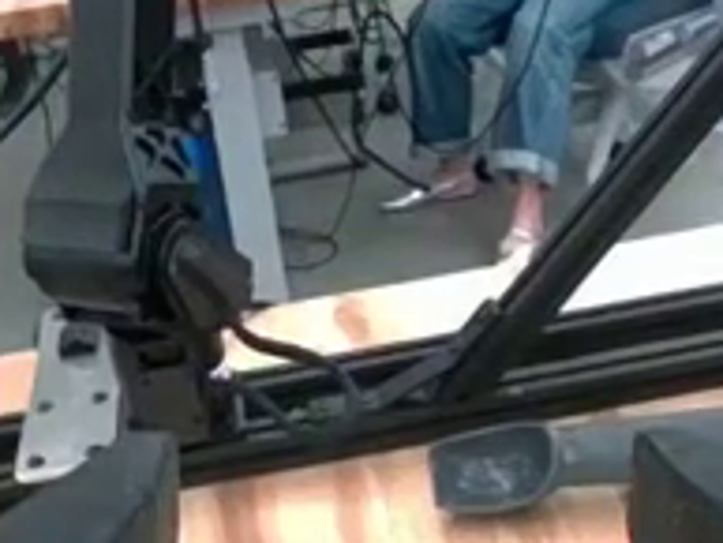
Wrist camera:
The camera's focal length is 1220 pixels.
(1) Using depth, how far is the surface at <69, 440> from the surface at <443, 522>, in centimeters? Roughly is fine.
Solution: 20 cm
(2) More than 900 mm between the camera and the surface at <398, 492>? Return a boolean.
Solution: false
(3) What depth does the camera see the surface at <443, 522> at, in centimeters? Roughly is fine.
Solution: 57 cm
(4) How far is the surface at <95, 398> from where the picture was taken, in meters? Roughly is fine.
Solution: 0.67 m
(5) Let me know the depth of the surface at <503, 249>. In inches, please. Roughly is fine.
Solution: 110 in
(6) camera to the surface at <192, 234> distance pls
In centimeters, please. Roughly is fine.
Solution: 57 cm
